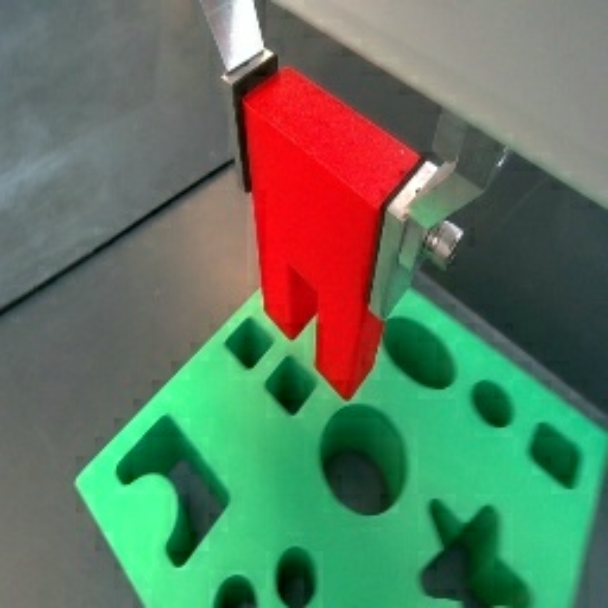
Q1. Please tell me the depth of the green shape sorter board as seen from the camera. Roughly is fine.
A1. 0.22 meters

